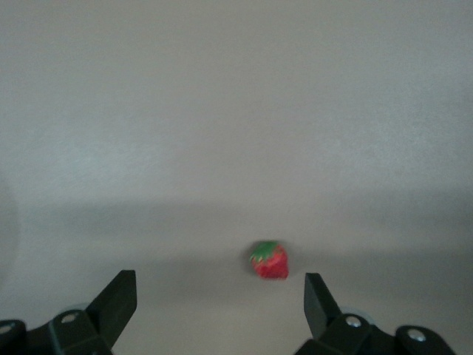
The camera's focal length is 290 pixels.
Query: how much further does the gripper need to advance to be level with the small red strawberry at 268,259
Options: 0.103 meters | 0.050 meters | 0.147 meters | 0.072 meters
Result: 0.072 meters
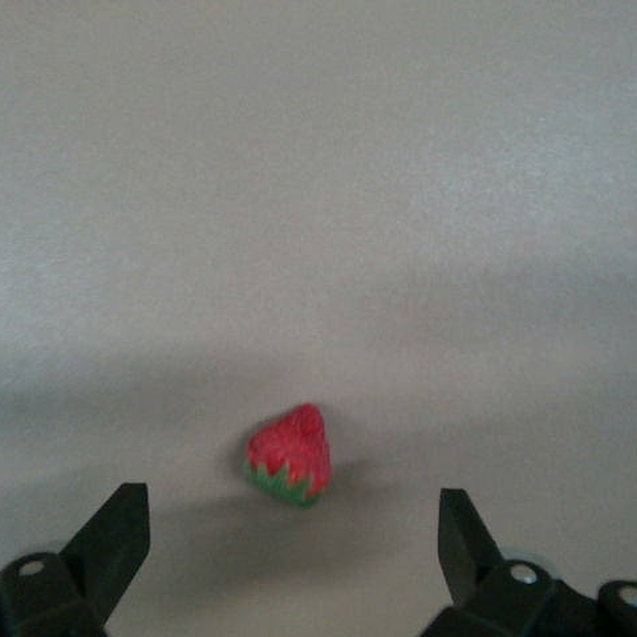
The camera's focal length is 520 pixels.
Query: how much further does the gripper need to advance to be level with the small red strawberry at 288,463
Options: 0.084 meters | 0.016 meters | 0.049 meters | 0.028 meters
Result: 0.016 meters
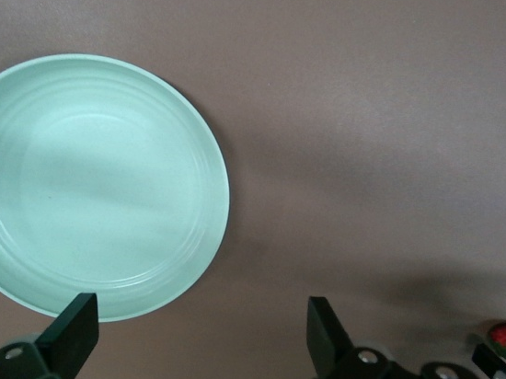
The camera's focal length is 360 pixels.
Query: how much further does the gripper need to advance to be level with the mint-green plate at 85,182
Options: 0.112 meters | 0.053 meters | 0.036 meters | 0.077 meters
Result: 0.112 meters
